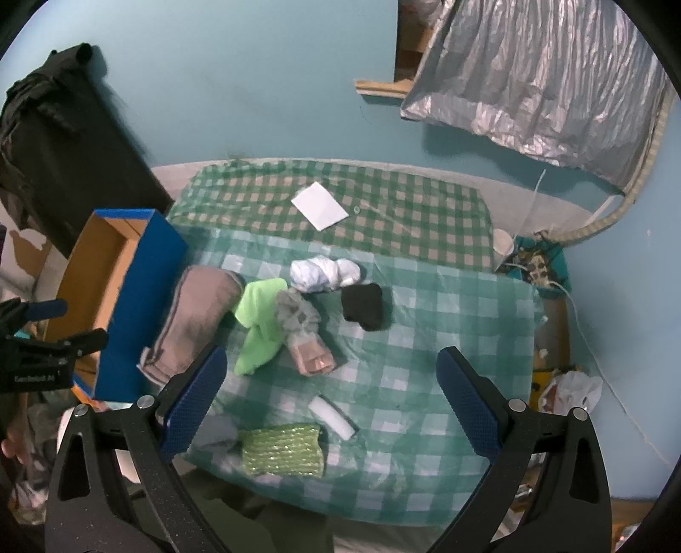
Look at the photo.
The distance from the camera to the white tube at column 332, row 417 is 11.6 in.
Out of the checked tablecloth at column 426, row 340 and the spot at column 184, row 169, the one further from the camera is the spot at column 184, row 169.
The direct distance between the green glittery sponge at column 283, row 451 and the spot at column 329, row 374 works out to 4.7 in.
The camera sees the grey cloth at column 217, row 434 at a depth of 10.5 in.
The bright green cloth at column 260, row 323 lies at roughly 13.5 in from the camera.
The black sock at column 364, row 306 is at a depth of 12.5 in.
The spot at column 333, row 270 lies at roughly 13.6 in from the camera.
